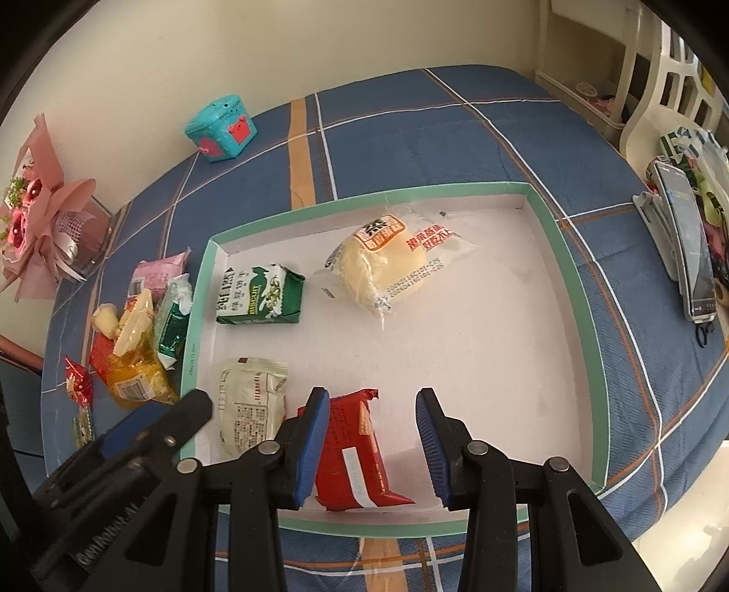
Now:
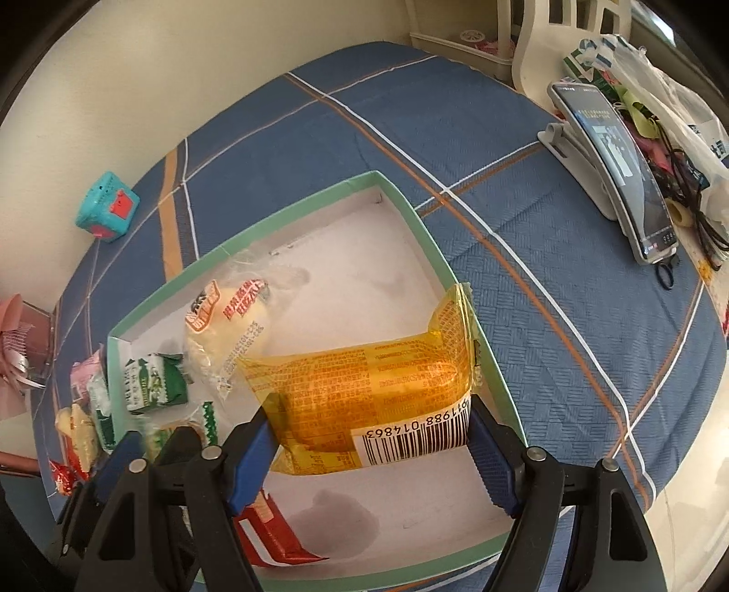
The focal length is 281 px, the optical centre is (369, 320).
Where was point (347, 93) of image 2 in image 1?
[486, 108]
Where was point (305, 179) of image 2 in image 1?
[454, 168]
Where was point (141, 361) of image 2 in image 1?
[259, 269]
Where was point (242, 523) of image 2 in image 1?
[346, 451]
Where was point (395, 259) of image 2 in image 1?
[527, 255]
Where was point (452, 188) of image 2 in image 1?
[571, 218]
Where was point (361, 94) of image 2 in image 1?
[499, 113]
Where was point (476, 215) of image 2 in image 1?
[585, 243]
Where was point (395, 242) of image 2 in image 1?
[528, 243]
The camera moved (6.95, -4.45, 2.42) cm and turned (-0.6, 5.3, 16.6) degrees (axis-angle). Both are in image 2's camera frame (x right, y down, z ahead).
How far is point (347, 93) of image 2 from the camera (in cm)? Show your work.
Match in image 1: (486, 108)
Lens distortion: too large to triangulate
Depth by eye ≈ 25.0 cm
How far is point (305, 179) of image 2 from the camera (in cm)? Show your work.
Match in image 1: (454, 168)
Lens distortion: too large to triangulate
Depth by eye ≈ 21.3 cm
